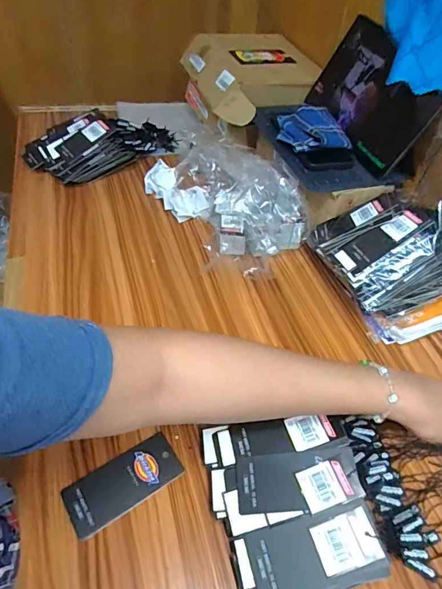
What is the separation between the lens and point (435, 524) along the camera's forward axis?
0.416 meters

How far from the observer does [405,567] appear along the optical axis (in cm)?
38.9

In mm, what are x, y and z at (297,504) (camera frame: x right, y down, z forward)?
(67, 184, 384)

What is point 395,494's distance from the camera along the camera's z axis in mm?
426

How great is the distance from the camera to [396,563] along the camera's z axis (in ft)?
1.283

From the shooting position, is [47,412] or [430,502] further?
[430,502]

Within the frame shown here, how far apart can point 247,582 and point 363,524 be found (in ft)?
0.354

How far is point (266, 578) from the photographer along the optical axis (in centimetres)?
35.9

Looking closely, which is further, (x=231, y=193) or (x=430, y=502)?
(x=231, y=193)

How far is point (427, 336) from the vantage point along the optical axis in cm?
57.7

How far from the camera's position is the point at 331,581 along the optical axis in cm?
35.5

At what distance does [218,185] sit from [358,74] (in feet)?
0.996

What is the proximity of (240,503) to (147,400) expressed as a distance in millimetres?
159

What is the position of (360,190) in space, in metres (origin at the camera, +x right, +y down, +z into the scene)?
(0.211, -0.158, 0.631)

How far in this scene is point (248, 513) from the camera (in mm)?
387

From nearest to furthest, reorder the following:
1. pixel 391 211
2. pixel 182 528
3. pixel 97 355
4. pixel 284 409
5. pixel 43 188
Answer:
pixel 97 355 → pixel 284 409 → pixel 182 528 → pixel 391 211 → pixel 43 188

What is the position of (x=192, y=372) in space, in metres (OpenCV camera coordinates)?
(-0.021, 0.057, 0.315)

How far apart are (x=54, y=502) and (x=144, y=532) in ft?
0.292

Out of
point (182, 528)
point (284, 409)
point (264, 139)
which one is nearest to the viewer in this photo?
point (284, 409)

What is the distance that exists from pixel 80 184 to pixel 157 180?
13.8 centimetres

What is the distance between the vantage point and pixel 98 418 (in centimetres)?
29.2

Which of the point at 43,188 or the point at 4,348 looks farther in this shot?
the point at 43,188

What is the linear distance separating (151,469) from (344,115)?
2.019 ft
